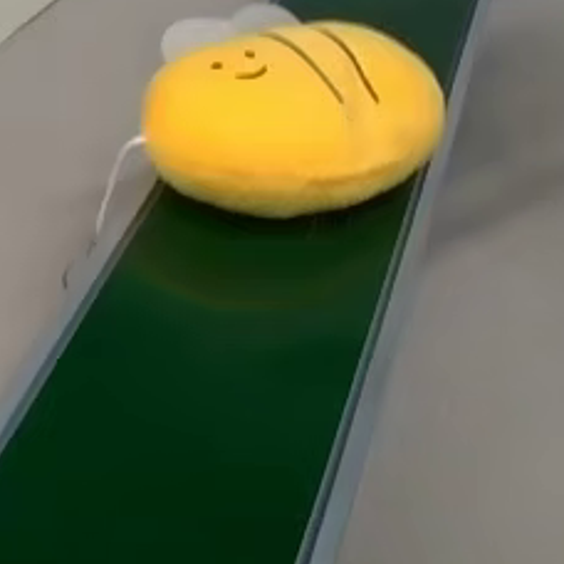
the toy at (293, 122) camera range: 29 cm
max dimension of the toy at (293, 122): 9 cm
